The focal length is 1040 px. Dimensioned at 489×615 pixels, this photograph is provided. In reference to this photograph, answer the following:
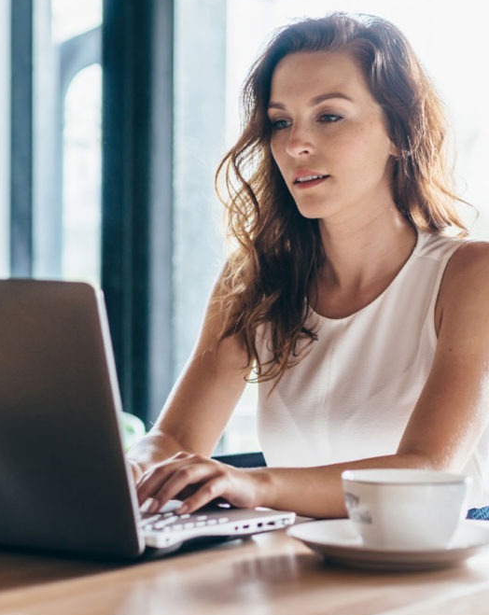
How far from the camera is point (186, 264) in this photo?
384 centimetres

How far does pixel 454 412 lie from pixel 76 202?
300 centimetres

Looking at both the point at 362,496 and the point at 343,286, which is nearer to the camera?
the point at 362,496

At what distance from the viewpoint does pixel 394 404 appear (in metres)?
1.77

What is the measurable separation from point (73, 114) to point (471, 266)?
9.33 ft

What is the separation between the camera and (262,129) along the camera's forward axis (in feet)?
6.72

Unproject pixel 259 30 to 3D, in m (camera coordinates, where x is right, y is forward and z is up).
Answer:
(0.06, 3.80, 1.01)

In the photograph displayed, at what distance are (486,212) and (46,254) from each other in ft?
6.56

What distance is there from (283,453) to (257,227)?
471 mm

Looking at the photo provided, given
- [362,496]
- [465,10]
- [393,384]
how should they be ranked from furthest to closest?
1. [465,10]
2. [393,384]
3. [362,496]

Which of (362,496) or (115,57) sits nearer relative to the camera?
(362,496)

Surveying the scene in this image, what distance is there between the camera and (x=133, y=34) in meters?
3.77

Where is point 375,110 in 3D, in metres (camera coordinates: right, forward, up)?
(0.24, 1.91, 0.36)

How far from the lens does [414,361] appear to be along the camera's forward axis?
1.79 meters

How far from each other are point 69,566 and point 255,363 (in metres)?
0.98

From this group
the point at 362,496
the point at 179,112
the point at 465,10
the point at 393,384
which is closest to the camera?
the point at 362,496

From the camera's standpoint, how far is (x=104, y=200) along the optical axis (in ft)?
12.7

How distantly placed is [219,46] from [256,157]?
1.81 meters

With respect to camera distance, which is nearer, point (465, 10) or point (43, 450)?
point (43, 450)

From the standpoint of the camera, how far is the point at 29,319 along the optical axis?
39.5 inches

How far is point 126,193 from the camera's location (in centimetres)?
380

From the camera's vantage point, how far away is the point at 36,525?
3.50 ft

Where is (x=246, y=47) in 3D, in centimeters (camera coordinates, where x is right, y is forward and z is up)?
(1, 381, 95)
